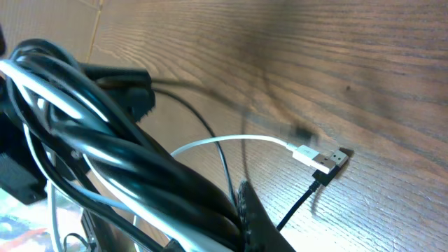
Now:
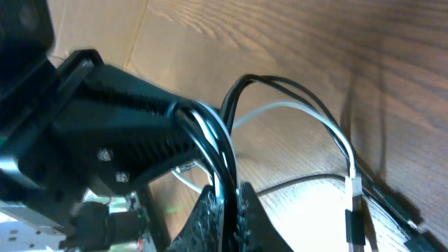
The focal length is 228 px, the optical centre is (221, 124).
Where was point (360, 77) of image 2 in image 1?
[274, 99]
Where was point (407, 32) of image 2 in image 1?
[300, 61]
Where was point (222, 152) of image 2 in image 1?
moved
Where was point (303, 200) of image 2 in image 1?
hidden
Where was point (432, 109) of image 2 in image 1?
[325, 121]
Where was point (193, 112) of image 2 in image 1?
moved
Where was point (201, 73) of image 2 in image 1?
hidden
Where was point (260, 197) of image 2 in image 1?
hidden
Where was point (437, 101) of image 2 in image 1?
[327, 114]
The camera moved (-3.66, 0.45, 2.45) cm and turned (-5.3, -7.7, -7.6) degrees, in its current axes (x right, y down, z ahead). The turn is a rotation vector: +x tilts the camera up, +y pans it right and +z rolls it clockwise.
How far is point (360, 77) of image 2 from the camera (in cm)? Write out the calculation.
Match in image 1: (274, 99)
Lens distortion: small
With the camera's turn undone = (274, 99) rotated by (5.3, 7.7, 7.6) degrees = (313, 86)
Shift in x = 313 - 360 = -47 px
Pixels from centre = 313 - 221 = 92 px
Depth = (focal length × move right - pixels from centre × move ahead) / shift = (228 × (-3.66) - 92 × 2.45) / (-47) = (-834.48 - 225.4) / (-47) = -1059.88 / (-47) = 22.6 cm
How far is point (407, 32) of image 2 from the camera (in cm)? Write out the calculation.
Match in image 1: (300, 61)
Lens distortion: small
With the camera's turn undone = (300, 61) rotated by (5.3, 7.7, 7.6) degrees = (349, 47)
Shift in x = 349 - 407 = -58 px
Pixels from centre = 349 - 221 = 128 px
Depth = (focal length × move right - pixels from centre × move ahead) / shift = (228 × (-3.66) - 128 × 2.45) / (-58) = (-834.48 - 313.6) / (-58) = -1148.08 / (-58) = 19.8 cm
